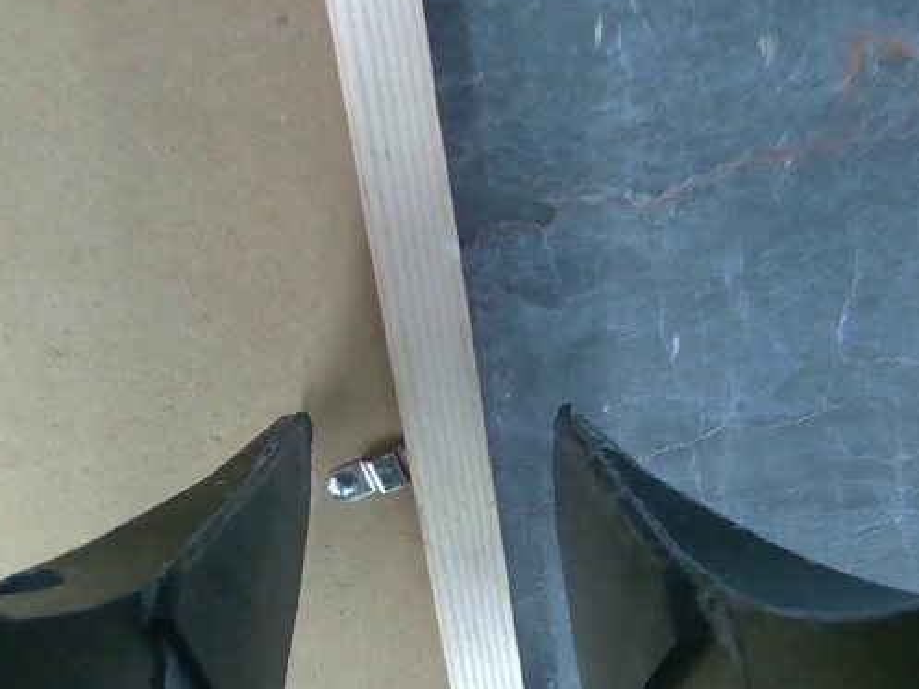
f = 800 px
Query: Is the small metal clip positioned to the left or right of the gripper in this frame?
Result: Left.
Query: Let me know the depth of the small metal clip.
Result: Approximately 6.5 inches.
